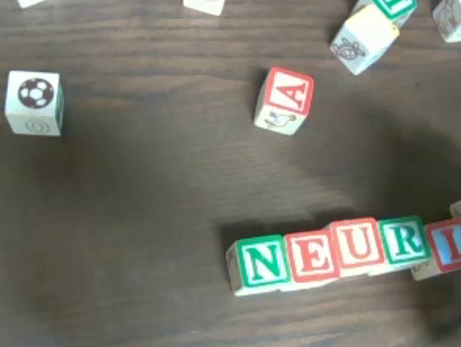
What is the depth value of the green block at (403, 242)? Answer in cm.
31.0 cm
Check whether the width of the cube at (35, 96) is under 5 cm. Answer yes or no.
yes
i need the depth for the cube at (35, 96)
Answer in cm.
30.8 cm
